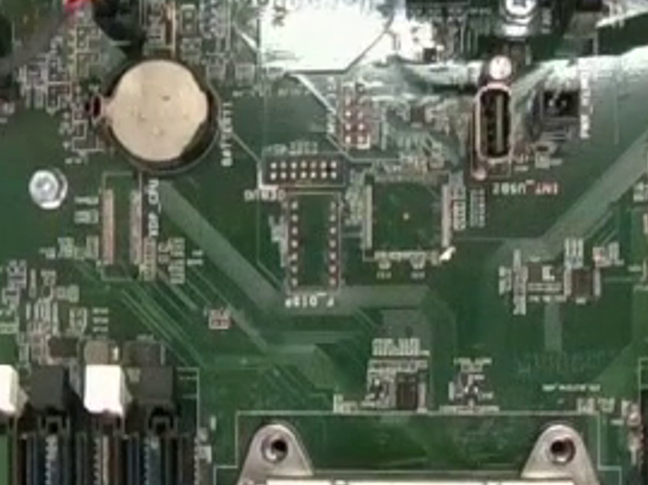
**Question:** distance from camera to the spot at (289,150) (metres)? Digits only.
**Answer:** 0.193

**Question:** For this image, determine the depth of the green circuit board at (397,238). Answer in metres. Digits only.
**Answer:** 0.189

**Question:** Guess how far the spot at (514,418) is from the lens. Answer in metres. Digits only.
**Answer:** 0.182

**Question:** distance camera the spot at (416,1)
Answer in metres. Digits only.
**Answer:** 0.194

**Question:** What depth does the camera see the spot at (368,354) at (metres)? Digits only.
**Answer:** 0.187

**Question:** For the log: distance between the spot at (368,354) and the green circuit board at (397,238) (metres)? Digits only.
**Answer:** 0.023

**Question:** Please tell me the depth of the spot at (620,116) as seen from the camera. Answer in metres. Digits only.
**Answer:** 0.188

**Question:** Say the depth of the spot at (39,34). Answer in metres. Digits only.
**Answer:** 0.189

